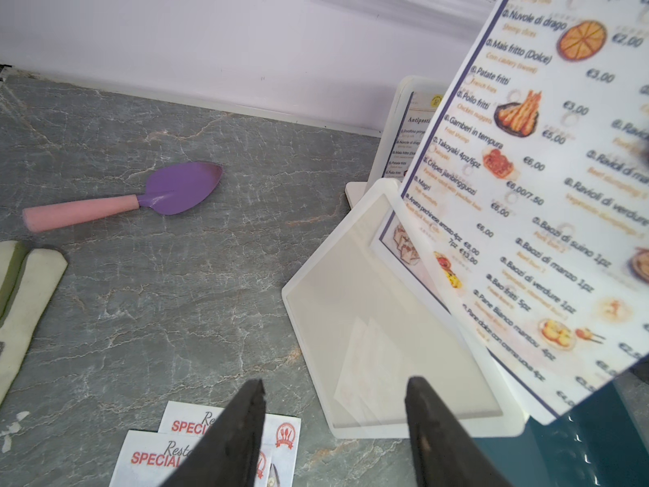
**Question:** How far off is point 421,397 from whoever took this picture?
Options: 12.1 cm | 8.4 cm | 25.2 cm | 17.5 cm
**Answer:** 8.4 cm

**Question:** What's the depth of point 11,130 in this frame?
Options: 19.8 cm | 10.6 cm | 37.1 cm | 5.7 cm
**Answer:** 37.1 cm

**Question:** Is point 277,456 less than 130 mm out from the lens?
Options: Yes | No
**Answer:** No

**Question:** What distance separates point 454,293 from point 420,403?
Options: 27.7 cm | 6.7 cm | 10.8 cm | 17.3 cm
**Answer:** 10.8 cm

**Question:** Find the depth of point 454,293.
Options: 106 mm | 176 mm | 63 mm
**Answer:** 176 mm

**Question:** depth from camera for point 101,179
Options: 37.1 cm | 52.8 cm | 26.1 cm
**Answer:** 37.1 cm

